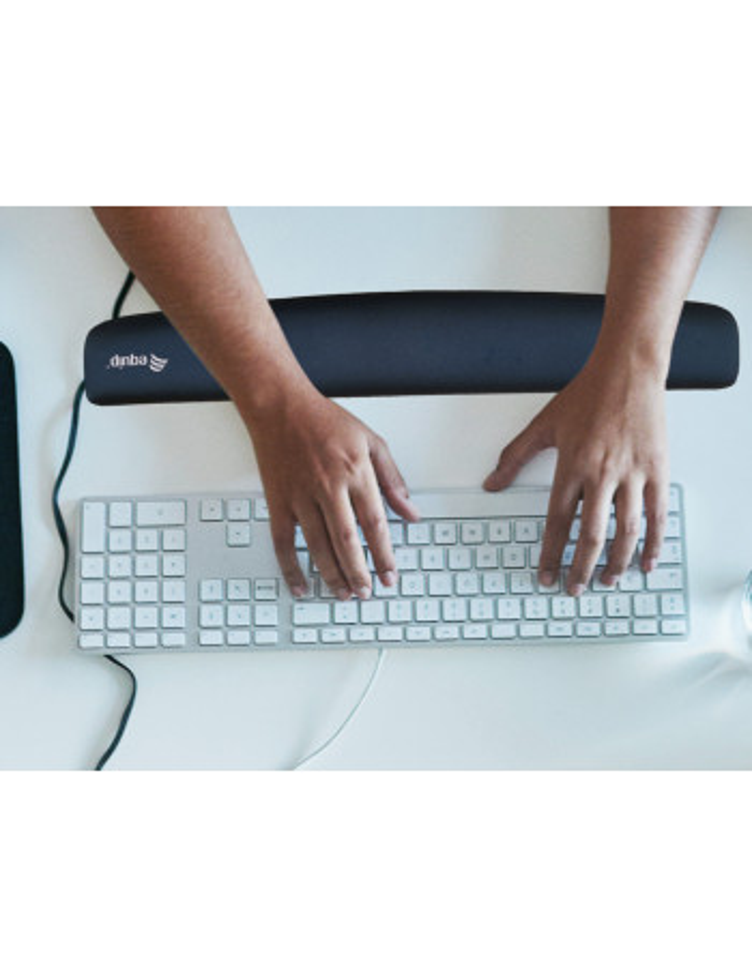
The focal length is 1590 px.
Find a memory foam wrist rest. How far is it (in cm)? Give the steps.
Location: (407, 344)
Endpoints: (84, 357), (735, 331)
Apparent size = √((735 - 84)² + (357 - 331)²) = 652 px
Actual size ≈ 46.5 cm
Distance = focal length · actual size / apparent size = 1590 · 46.5 / 652 = 113.4 cm
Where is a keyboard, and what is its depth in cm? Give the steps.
Location: (428, 602)
Endpoints: (76, 576), (686, 585)
Apparent size = √((686 - 76)² + (585 - 576)²) = 610 px
Actual size ≈ 42.2 cm
Distance = focal length · actual size / apparent size = 1590 · 42.2 / 610 = 110.0 cm
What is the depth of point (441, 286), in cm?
114.6
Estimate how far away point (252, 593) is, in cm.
110.2
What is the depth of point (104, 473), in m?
1.128
